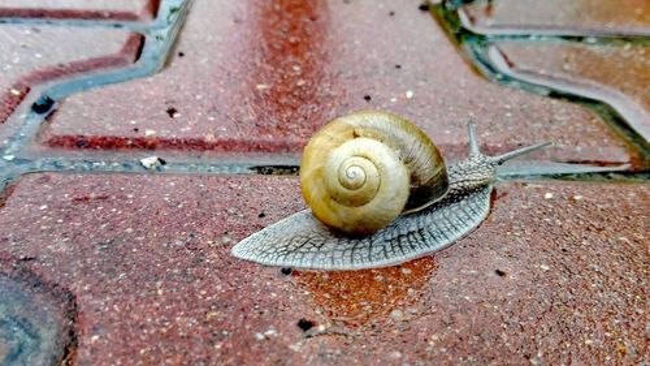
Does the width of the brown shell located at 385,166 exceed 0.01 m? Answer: yes
